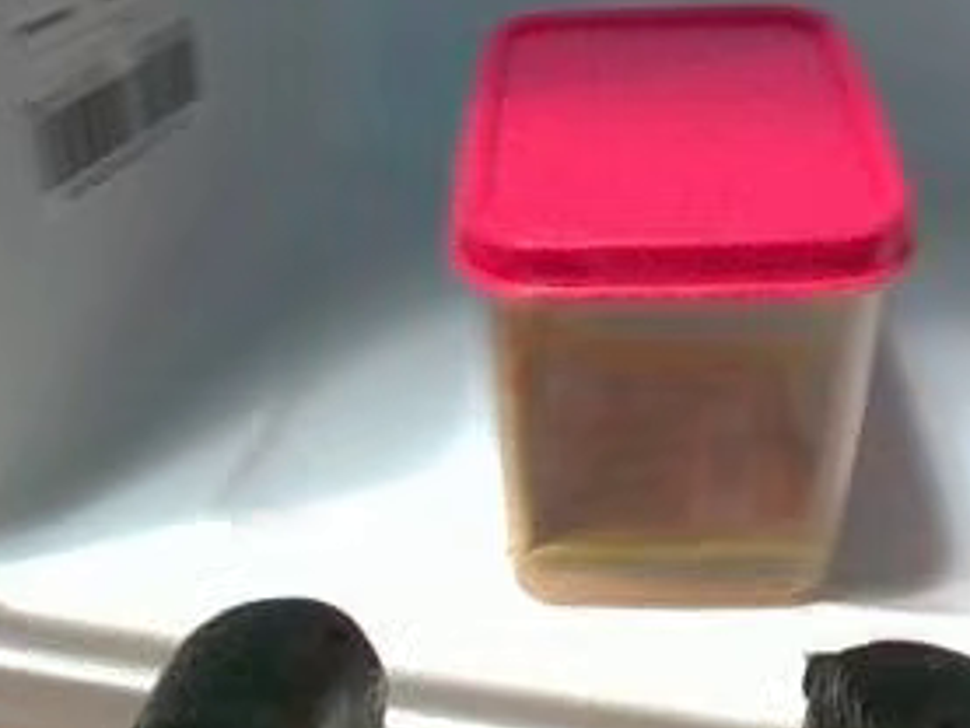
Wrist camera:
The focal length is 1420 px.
the container near (677, 302) measured width (inches): 2
length of the container near (677, 302) (inches): 4
